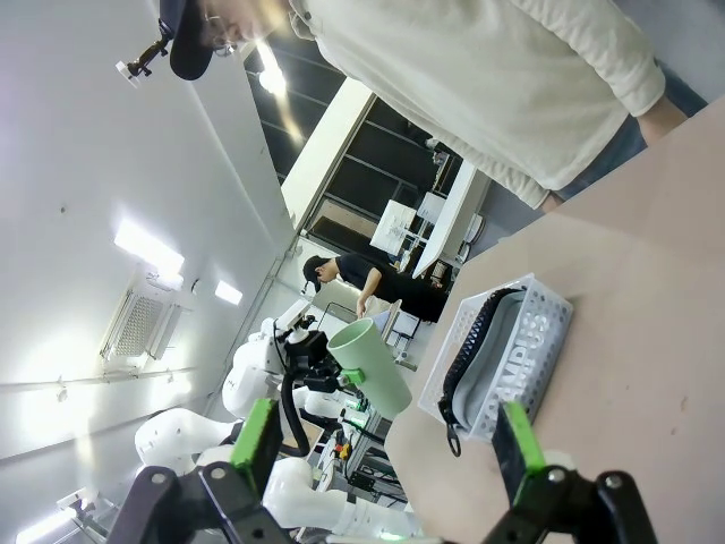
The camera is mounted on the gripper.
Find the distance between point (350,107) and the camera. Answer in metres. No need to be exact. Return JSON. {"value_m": 5.08}
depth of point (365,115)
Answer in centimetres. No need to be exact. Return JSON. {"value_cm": 511}
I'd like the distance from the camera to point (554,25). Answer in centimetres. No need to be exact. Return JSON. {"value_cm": 41}
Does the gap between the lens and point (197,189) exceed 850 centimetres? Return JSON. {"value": false}
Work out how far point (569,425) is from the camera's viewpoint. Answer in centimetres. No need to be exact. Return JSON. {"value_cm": 41}
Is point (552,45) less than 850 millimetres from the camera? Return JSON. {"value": true}
